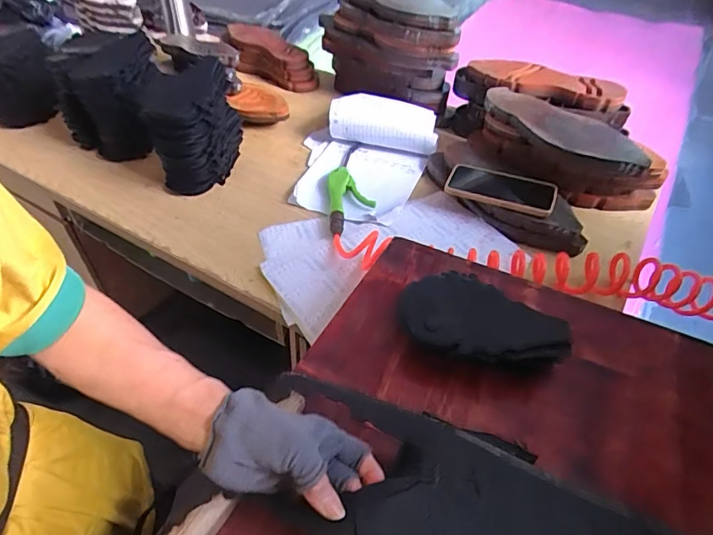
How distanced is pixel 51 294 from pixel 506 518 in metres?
0.360

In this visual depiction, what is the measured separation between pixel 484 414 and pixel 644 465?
0.138 meters

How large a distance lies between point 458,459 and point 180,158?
0.632 meters

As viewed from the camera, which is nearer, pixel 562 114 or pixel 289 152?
pixel 562 114

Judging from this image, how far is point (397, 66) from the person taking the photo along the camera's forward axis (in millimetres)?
960

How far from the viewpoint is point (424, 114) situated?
94.5 centimetres

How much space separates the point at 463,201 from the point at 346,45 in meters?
0.462

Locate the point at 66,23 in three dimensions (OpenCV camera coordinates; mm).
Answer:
(-1214, -1018, 1928)

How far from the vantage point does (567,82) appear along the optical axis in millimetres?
882

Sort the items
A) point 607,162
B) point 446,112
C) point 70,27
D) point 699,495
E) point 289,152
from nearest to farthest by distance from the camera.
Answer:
point 699,495, point 607,162, point 289,152, point 446,112, point 70,27

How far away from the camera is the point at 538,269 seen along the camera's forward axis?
0.680 m

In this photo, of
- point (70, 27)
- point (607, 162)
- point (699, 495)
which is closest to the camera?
point (699, 495)

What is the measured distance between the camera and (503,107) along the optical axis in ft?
2.701

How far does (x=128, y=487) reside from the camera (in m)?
0.457

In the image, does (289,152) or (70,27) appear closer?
(289,152)

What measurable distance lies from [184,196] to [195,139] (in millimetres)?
108

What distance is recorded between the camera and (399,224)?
30.08 inches

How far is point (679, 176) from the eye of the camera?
7.143 ft

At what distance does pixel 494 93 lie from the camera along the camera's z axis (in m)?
0.844

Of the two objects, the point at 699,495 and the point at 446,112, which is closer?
the point at 699,495

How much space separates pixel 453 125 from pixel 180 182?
0.562 meters

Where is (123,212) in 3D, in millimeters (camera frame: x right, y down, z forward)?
(-396, -93, 769)

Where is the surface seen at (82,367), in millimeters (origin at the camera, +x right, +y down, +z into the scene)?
(-204, 75, 330)
